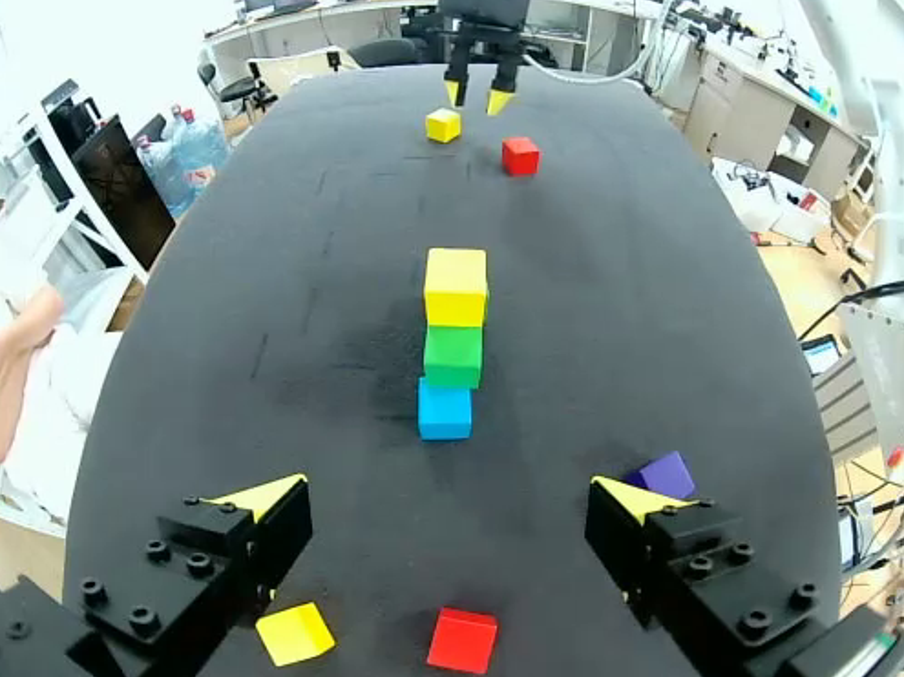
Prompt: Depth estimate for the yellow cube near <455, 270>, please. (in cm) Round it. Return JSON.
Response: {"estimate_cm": 20}

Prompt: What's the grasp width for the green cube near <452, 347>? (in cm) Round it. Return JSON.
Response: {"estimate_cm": 3}

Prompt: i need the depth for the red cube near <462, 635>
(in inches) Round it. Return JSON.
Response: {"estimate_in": 6}

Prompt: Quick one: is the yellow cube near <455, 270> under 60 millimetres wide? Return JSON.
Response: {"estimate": true}

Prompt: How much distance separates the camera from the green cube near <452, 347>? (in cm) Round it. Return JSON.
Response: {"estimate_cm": 21}

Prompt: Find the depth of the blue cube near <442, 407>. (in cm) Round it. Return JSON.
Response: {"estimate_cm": 22}

